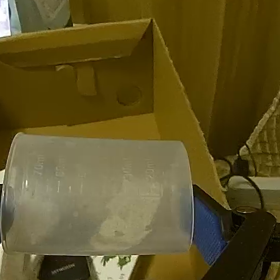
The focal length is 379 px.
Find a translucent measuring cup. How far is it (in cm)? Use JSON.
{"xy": [97, 196], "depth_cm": 12.0}
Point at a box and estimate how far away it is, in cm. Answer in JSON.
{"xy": [173, 80], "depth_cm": 31.1}
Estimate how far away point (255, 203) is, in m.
0.669
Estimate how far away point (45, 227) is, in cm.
11.6
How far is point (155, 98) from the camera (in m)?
0.433
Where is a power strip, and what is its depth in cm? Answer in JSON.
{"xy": [266, 188], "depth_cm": 64.9}
